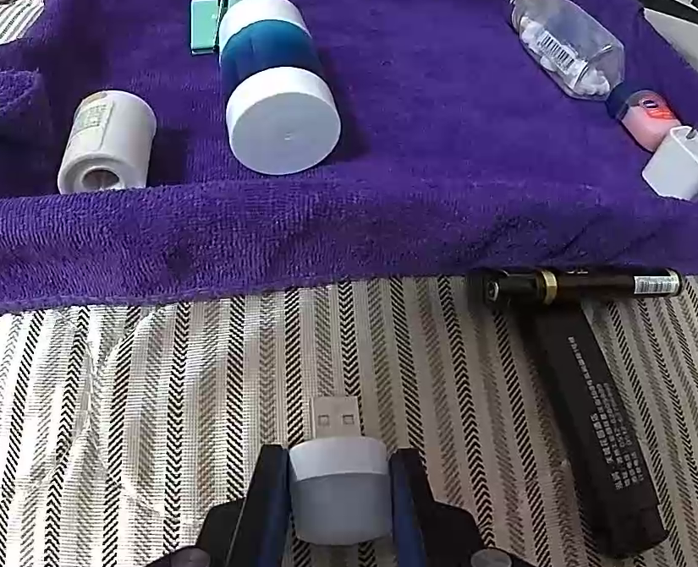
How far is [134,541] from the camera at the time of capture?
0.106 metres

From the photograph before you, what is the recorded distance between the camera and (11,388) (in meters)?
0.122

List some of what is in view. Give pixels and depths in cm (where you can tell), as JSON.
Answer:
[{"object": "black bar", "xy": [603, 431], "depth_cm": 12.8}, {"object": "white roll", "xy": [106, 144], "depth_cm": 13.8}, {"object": "white charger", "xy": [684, 162], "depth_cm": 18.7}, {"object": "purple towel", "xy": [430, 186], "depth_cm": 13.4}, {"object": "pink balm", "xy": [645, 114], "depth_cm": 21.5}, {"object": "binder clip", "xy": [222, 0]}]

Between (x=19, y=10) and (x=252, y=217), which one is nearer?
(x=252, y=217)

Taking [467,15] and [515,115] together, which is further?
[467,15]

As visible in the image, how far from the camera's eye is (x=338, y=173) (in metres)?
0.177

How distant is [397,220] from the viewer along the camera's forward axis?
13.5 cm

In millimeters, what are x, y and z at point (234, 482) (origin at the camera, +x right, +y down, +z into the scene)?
(-28, 49, 119)

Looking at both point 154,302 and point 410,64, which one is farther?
point 410,64

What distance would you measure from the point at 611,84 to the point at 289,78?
176mm

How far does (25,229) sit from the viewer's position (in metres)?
0.113

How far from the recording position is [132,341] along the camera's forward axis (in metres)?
0.137

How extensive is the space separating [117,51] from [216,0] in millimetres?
51

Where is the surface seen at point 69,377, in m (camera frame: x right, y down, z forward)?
(-0.078, 0.025, 0.128)

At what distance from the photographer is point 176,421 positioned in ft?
0.414

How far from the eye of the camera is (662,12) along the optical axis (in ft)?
0.878

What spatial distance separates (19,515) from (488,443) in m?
0.128

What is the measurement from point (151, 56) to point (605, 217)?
19.8cm
